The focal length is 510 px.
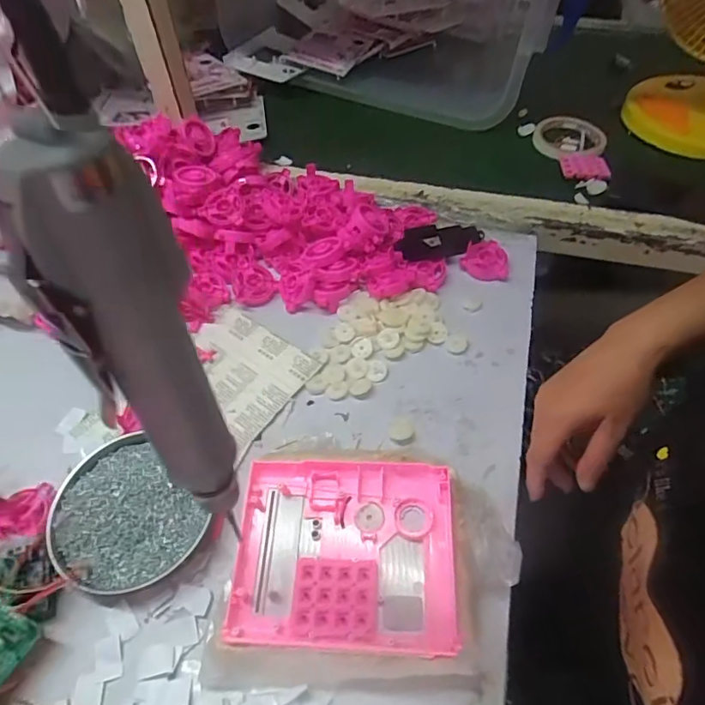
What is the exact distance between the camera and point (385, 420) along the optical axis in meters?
0.50

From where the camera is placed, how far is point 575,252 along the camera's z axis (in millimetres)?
656

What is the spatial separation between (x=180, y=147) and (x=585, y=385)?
50.9 centimetres

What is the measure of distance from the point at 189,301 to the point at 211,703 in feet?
1.21

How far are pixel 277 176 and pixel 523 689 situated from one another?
0.61 m

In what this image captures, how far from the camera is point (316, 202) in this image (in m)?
0.63

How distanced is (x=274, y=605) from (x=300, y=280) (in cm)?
32.4

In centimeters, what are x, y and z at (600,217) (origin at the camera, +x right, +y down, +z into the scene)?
(30.2, -16.4, 62.2)

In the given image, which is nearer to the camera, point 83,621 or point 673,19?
point 83,621

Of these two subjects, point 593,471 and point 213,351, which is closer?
point 593,471

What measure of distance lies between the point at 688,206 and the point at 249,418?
741 millimetres

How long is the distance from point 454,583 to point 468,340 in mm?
251

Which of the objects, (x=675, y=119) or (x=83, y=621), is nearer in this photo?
(x=83, y=621)

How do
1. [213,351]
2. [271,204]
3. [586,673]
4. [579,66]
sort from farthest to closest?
[579,66] > [271,204] > [213,351] > [586,673]

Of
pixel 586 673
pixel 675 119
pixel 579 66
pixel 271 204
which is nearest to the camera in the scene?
pixel 586 673

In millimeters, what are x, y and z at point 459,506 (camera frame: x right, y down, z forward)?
(85, 122, 407)

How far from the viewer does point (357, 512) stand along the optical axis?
1.337ft

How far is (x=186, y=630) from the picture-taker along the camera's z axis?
392mm

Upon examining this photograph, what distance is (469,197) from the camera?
658mm

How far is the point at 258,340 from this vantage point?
551 mm

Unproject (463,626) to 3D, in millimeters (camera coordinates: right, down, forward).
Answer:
(77, 189, 353)

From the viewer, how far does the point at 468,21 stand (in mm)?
873

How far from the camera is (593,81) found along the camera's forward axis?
85.9cm
